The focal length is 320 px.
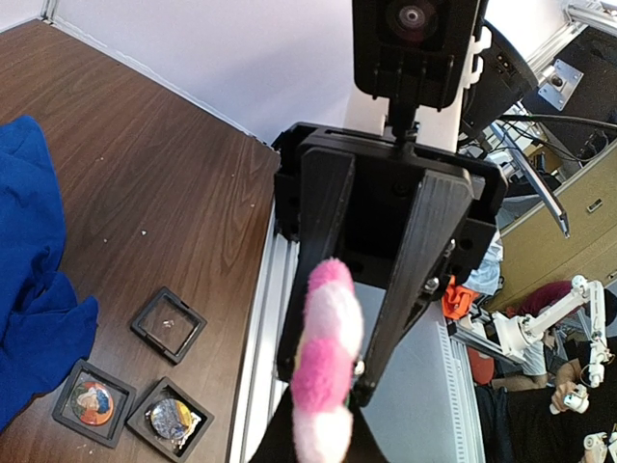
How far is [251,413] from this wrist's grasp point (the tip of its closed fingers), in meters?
0.312

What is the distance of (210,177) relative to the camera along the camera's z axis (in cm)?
54.5

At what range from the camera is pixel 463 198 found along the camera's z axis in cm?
10.5

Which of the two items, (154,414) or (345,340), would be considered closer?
(345,340)

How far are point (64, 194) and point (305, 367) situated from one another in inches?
17.43

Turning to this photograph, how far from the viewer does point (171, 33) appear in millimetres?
563

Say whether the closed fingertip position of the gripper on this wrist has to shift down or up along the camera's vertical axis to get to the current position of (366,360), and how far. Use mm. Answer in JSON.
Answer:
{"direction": "up", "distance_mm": 19}

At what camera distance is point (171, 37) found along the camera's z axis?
1.869 feet

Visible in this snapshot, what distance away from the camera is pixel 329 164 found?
11.8cm

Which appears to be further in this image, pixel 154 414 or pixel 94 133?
pixel 94 133

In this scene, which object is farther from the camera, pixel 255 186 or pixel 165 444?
pixel 255 186

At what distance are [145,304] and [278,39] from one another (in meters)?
0.564

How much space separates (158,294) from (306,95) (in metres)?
0.535

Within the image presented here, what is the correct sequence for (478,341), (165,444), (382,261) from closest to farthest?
(382,261) < (165,444) < (478,341)

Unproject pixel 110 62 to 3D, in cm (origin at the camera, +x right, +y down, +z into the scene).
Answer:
(-44.1, -37.6, 53.5)

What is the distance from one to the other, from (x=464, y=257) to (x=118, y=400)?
332 mm

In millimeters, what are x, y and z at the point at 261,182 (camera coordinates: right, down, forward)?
(-106, -107, 629)

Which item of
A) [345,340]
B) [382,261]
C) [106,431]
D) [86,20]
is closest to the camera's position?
[345,340]

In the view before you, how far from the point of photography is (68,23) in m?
0.497

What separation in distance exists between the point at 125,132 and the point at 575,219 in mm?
3157

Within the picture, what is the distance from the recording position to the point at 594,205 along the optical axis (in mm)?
2122

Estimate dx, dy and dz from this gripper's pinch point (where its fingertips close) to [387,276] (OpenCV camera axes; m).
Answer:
(0.032, -0.035, 0.057)

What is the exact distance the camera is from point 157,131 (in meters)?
0.522

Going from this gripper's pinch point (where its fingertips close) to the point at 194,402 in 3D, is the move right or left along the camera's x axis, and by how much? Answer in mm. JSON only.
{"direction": "left", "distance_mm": 129}

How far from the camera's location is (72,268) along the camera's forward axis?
305mm

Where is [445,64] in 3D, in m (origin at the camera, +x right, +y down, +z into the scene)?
(0.040, -0.053, 0.085)
